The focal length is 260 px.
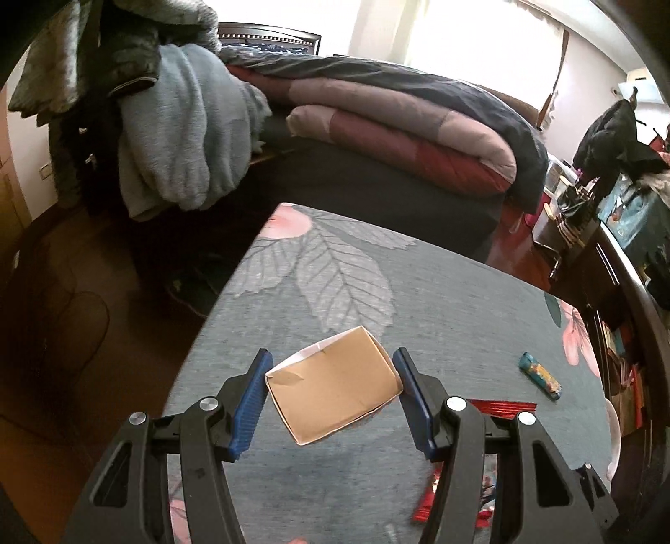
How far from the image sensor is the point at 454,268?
0.31 metres

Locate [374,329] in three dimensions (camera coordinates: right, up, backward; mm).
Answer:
(39, -38, -226)

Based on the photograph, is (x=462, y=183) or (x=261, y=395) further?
(x=462, y=183)

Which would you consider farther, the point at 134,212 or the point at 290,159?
the point at 290,159

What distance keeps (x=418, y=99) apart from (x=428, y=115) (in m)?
0.05

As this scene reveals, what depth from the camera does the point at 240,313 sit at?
211 mm

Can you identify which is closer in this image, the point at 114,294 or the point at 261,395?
the point at 261,395

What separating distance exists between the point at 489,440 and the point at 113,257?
1272 millimetres

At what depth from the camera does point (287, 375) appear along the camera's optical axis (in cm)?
10.5

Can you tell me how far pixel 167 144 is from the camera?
30.7 cm

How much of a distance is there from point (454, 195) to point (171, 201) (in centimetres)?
54.7

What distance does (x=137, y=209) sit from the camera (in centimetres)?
36.2

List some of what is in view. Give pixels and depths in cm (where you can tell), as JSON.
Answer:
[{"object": "small brown cardboard box", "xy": [333, 391], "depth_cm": 10.2}, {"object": "dark cabinet", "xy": [620, 268]}]

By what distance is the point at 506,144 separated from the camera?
35.8 centimetres

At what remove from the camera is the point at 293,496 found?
0.413ft

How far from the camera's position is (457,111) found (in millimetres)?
386

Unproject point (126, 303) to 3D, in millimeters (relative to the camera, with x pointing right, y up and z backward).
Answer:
(-760, -60, -726)

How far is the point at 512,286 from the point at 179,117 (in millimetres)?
597
